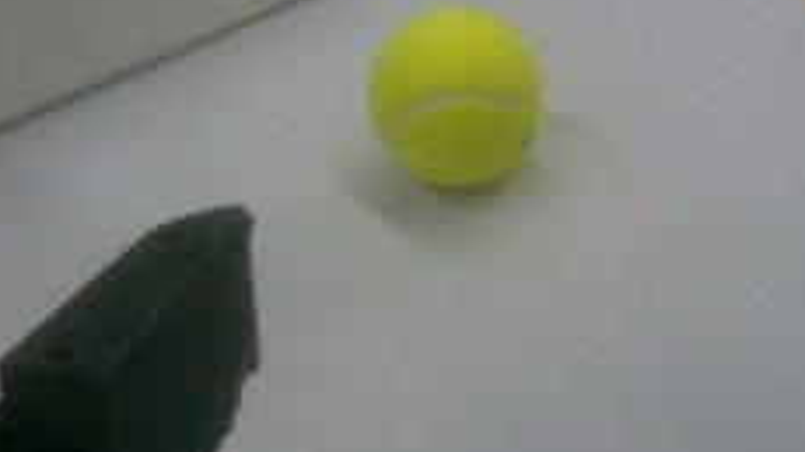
> How broad is the ball (mm)?
About 62mm.
> Estimate the camera's range to the ball. I need it in mm.
Estimated at 262mm.
